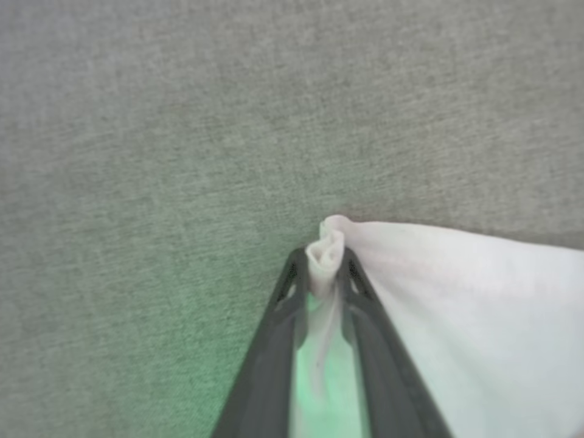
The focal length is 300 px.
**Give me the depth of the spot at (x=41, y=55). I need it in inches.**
4.2 inches

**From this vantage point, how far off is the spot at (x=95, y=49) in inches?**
4.1 inches

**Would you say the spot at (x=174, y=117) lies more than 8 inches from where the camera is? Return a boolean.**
false

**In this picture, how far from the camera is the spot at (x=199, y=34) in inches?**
3.9 inches

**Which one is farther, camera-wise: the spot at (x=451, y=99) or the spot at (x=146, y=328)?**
the spot at (x=146, y=328)

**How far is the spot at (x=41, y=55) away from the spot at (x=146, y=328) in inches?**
4.0 inches

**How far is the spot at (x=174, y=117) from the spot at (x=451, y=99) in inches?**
3.7 inches

